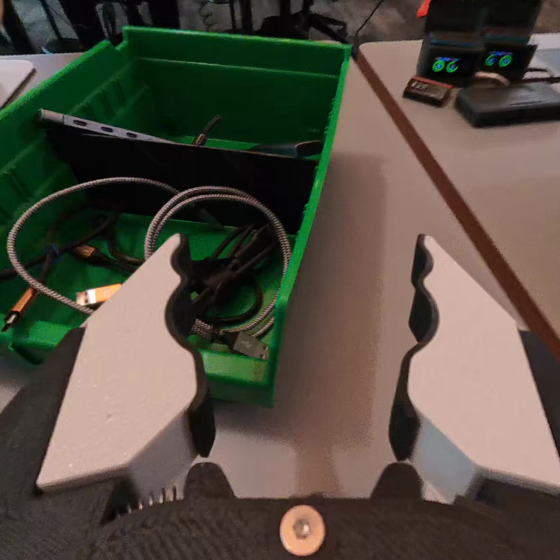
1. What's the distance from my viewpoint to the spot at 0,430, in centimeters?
7.0 cm
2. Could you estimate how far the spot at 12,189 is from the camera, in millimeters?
263 mm
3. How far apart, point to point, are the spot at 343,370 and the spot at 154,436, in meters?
0.188 m
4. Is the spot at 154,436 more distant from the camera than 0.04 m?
yes
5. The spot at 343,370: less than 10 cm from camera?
no
